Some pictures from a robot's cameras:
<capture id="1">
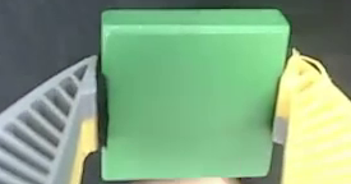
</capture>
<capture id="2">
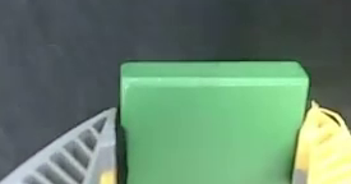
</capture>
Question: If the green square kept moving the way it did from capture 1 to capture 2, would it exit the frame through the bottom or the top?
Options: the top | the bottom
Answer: the bottom

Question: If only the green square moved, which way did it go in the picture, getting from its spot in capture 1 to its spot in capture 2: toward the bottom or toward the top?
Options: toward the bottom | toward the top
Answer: toward the bottom

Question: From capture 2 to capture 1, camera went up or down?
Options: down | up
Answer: down

